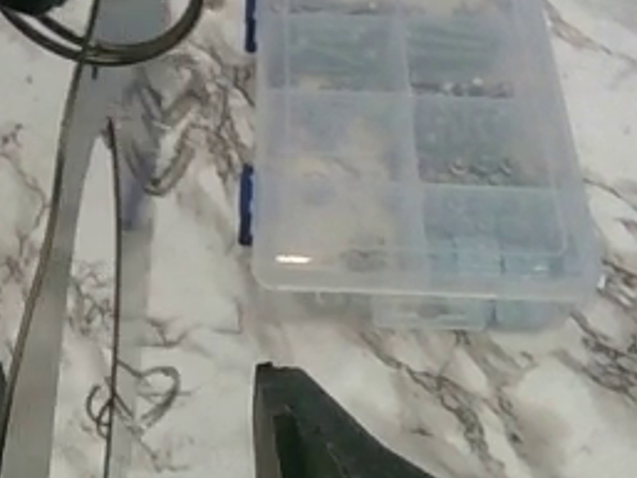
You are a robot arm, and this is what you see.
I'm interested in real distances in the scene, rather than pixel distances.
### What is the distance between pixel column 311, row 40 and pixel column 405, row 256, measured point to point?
125mm.

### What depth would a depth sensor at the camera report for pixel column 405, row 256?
394mm.

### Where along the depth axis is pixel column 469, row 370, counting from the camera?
408mm.

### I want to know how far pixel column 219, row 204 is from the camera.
447mm.

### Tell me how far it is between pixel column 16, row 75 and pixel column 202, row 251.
148mm.

